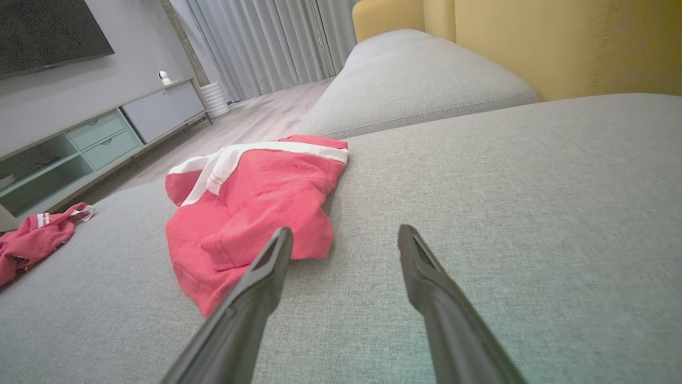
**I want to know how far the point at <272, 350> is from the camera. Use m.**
Estimated at 0.161 metres.

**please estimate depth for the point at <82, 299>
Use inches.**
I'd estimate 9.9 inches.

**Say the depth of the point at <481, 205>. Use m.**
Approximately 0.206 metres.

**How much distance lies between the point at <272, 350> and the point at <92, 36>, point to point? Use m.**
Approximately 3.066 metres.

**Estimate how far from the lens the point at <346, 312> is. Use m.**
Close to 0.166 metres.

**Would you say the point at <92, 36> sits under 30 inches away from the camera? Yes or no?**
No

